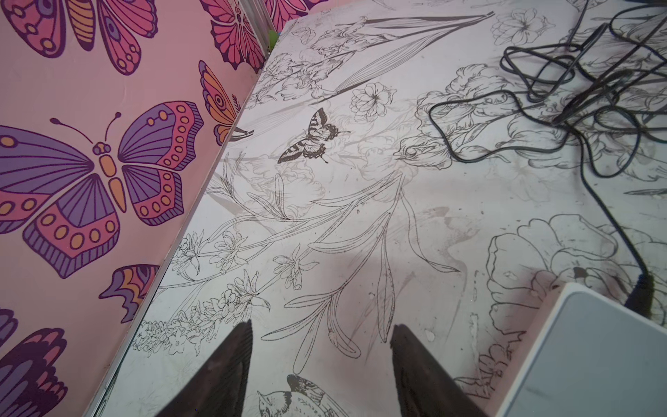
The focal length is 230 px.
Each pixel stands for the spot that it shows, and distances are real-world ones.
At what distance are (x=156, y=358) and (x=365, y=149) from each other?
0.902 ft

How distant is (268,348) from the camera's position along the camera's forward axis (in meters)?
0.19

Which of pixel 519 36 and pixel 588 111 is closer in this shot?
pixel 588 111

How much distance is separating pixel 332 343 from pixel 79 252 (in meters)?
0.29

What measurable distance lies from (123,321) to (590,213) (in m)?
0.47

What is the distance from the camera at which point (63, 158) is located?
0.24m

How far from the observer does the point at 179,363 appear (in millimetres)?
206

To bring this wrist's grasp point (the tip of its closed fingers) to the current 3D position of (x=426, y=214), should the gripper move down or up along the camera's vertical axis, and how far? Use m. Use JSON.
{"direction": "up", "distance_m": 0.042}

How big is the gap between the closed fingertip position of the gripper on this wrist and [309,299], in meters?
0.10

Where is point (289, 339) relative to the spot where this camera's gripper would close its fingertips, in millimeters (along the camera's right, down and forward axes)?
(-24, 50, 91)

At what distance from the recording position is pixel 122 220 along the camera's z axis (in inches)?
11.43

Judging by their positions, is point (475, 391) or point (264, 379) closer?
point (475, 391)

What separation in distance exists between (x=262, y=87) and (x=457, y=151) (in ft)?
1.01

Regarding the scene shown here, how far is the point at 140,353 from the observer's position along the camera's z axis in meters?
0.22

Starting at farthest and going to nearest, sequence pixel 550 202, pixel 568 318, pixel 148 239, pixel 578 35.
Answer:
1. pixel 148 239
2. pixel 578 35
3. pixel 550 202
4. pixel 568 318

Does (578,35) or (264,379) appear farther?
(578,35)

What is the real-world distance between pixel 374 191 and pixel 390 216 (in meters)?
0.03

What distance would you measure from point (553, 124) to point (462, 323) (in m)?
0.17

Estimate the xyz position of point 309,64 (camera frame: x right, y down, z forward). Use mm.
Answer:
(-16, -205, 369)

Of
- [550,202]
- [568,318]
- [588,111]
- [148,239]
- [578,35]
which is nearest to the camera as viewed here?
[568,318]

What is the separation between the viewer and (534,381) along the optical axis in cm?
11.5

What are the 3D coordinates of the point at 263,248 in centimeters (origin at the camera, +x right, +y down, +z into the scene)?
(-5.7, 4.2, 23.4)

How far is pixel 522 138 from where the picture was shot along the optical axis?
200 mm

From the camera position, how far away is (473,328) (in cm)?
14.9

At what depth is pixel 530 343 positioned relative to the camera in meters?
0.12

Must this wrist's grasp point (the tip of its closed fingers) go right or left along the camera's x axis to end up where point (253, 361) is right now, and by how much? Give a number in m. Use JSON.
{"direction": "left", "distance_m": 0.052}

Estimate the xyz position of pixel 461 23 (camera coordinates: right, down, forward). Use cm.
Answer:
(18.1, -21.5, 29.8)
